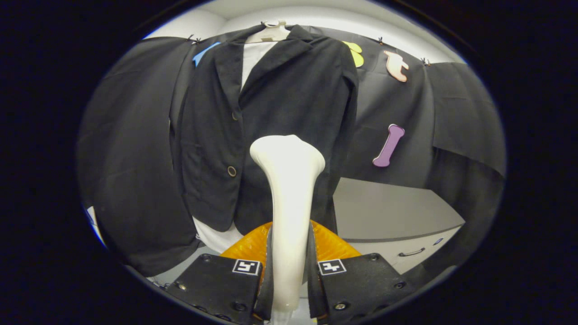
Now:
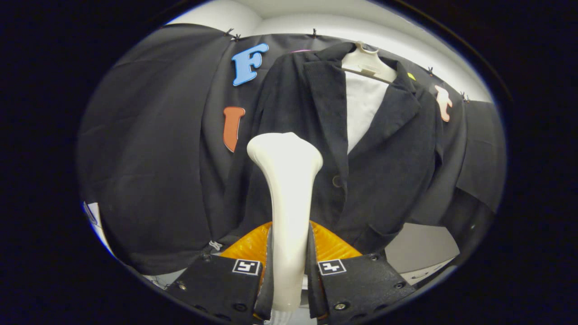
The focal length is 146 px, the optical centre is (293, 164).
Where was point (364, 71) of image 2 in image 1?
[263, 39]
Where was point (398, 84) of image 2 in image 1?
[289, 38]
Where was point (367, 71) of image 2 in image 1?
[265, 38]
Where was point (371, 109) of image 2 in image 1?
[258, 60]
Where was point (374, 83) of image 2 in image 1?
[267, 44]
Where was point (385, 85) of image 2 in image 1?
[277, 42]
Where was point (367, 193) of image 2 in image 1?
[262, 119]
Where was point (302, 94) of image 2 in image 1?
[213, 67]
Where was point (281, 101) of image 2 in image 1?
[200, 75]
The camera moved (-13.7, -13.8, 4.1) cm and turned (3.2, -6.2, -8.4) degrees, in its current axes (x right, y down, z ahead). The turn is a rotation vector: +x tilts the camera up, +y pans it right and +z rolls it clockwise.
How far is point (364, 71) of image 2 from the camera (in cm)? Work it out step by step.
Same point in image 1: (263, 39)
Lens distortion: too large to triangulate
Depth ≈ 19.7 cm
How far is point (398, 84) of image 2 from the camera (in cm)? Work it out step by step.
Same point in image 1: (289, 38)
Lens distortion: too large to triangulate
Depth ≈ 16.9 cm
